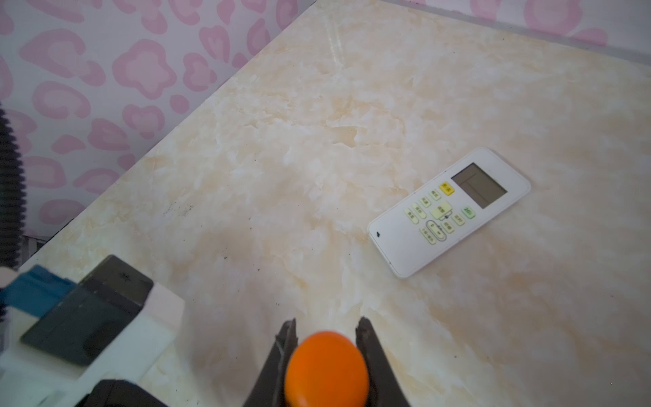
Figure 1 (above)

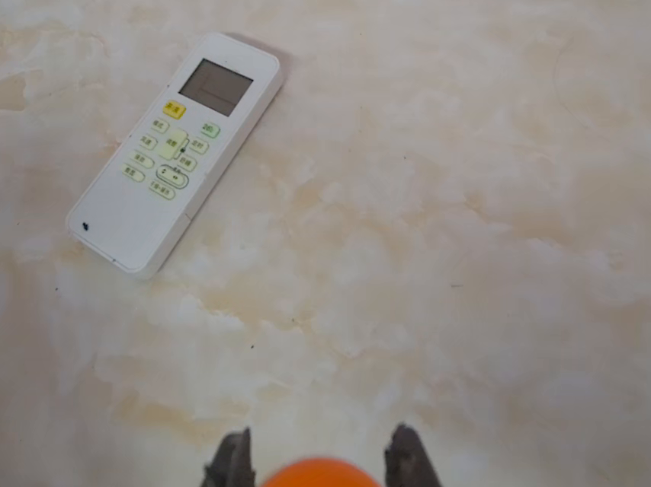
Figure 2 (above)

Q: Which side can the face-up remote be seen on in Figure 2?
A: Left.
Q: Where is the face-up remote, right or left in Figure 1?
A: Right.
